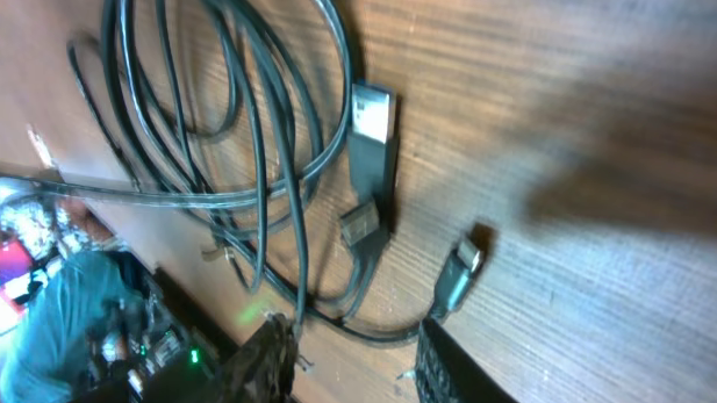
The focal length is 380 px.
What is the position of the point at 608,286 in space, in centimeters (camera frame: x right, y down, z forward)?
(6.2, 2.1, 9.3)

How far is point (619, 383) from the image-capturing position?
105 millimetres

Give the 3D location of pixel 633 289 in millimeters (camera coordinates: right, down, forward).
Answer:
(65, 21, 89)

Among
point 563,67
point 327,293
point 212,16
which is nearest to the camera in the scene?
point 563,67

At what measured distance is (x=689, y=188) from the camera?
0.233 ft

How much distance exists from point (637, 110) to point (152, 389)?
16.87 inches

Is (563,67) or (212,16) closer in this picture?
(563,67)

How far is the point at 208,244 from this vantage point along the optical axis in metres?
0.30

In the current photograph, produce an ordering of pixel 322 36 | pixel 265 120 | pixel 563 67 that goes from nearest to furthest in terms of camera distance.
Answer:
pixel 563 67, pixel 322 36, pixel 265 120

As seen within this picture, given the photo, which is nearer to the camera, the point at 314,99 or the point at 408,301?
the point at 314,99

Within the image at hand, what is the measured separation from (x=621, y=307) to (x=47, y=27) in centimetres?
43.5

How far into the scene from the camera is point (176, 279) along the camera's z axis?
45.5 centimetres

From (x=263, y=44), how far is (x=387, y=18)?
1.91 inches

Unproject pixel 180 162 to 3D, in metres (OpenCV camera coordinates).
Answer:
(-0.118, -0.026, 0.249)

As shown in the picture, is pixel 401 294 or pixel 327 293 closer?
pixel 401 294

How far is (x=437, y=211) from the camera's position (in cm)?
11.9

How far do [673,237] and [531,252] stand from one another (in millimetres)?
32

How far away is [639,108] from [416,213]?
69mm

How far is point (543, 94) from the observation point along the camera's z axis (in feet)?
0.26

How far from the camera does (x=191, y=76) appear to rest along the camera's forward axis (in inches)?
7.29

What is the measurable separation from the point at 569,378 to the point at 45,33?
45.0 cm

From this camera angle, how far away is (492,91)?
0.287 ft

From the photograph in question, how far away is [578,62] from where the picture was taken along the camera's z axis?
0.239ft
